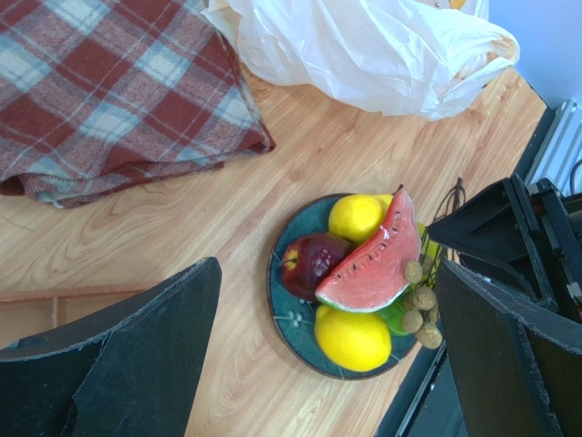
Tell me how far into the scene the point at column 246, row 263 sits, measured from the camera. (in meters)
around 0.447 m
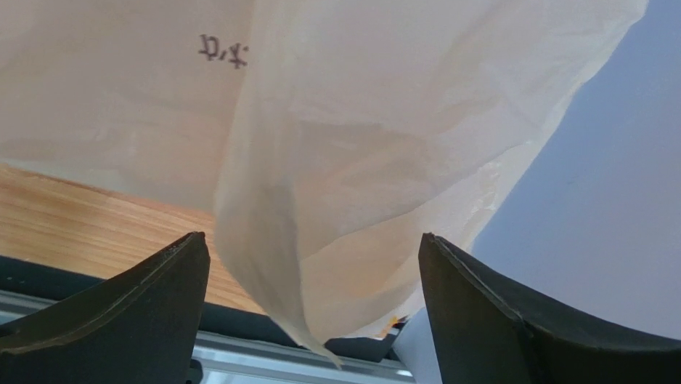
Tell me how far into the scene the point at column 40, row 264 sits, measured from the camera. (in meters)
around 0.275 m
